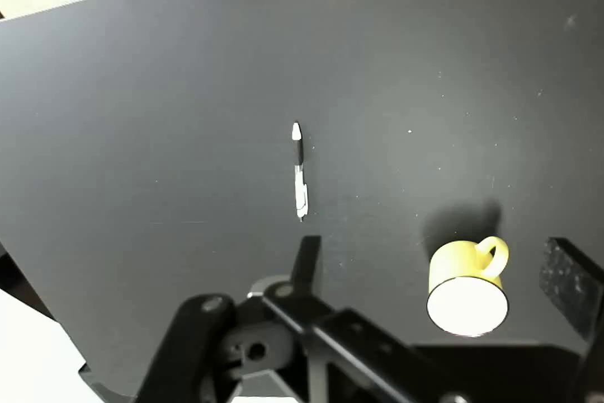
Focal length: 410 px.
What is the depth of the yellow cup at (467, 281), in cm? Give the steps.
Physical size ≈ 11.8 cm
Opposite edges: (467, 336), (468, 240)
Size in pixels = √((468 − 467)² + (336 − 240)²) = 96 px
Distance = focal length × physical size / size in pixels = 410 × 11.8 / 96 = 50.4 cm
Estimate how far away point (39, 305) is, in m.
0.872
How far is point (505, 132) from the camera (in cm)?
46.8
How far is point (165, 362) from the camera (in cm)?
8.7
